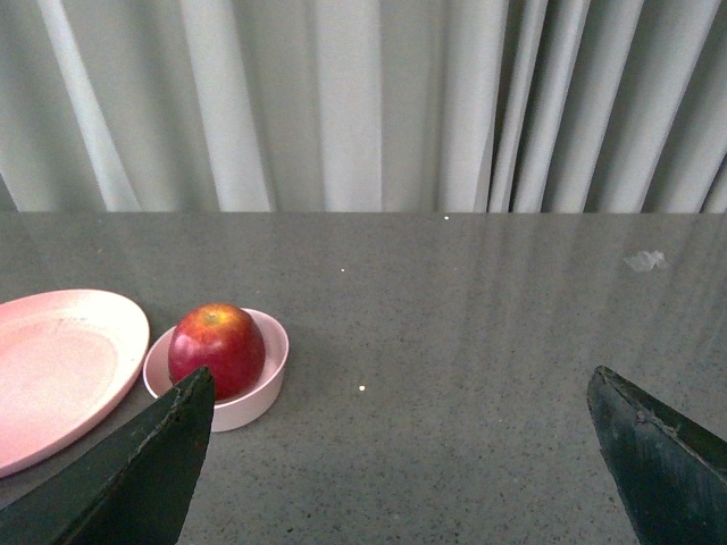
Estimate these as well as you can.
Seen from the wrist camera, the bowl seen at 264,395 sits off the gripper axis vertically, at 20.0 cm down.
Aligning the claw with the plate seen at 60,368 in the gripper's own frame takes 29.8 cm to the left and 21.9 cm down.
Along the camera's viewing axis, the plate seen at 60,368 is 42.7 cm out.
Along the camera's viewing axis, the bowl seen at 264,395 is 37.1 cm out.
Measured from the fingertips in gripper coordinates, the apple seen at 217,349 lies 12.3 cm to the left, 15.5 cm down and 20.1 cm forward.
